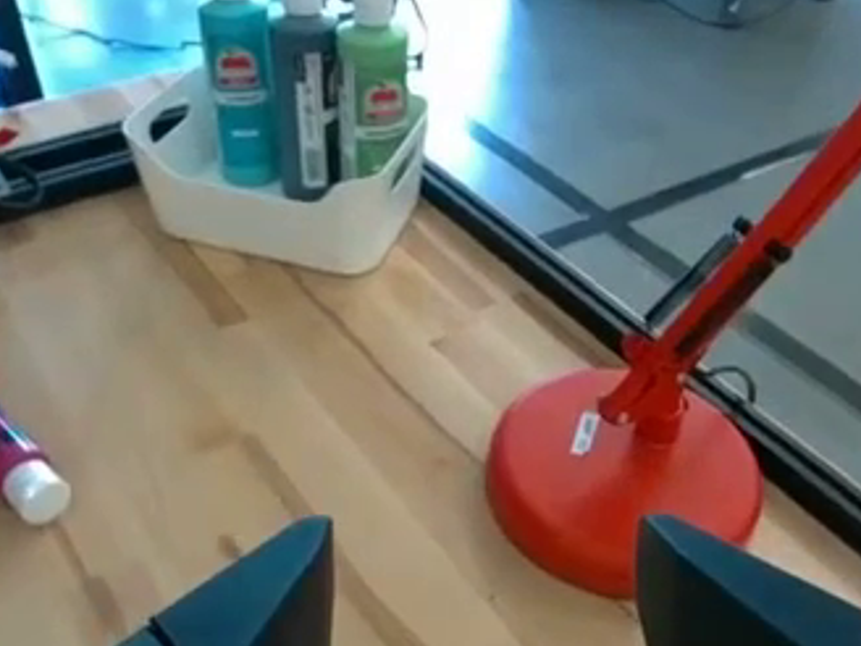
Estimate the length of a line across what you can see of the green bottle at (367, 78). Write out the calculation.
Physical size ≈ 4.3 cm
Edge pixels: (343, 79), (406, 77)
Size in pixels = √((406 − 343)² + (79 − 77)²) = 63 px
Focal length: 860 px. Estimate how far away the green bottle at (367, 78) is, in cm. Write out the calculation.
Depth = focal length × physical size / size in pixels = 860 × 4.3 / 63 = 58.7 cm
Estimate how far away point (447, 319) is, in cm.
57.9
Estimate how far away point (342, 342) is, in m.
0.559
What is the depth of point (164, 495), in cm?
46.6
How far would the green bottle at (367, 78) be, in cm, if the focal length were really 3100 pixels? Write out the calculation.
Depth = focal length × physical size / size in pixels = 3100 × 4.3 / 63 = 211.6 cm
